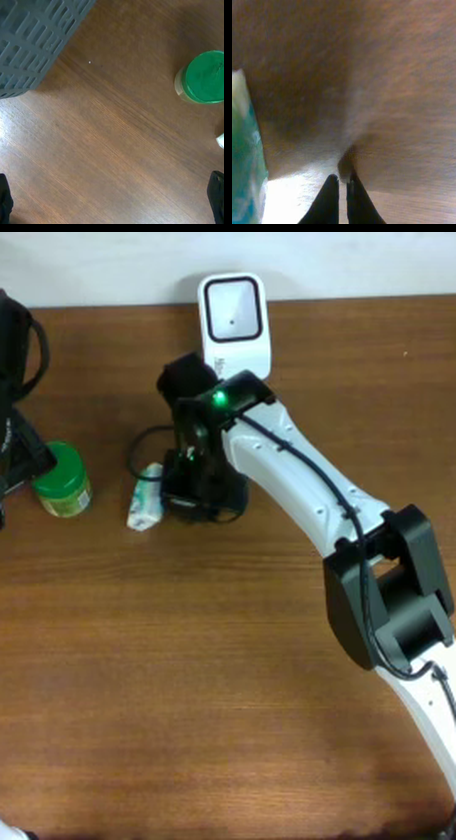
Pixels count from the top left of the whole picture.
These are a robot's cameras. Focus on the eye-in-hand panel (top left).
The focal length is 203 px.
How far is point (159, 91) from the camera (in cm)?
34.6
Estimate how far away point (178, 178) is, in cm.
34.6
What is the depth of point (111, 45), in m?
0.355
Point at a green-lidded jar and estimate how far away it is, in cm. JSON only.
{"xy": [211, 76], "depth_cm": 25.1}
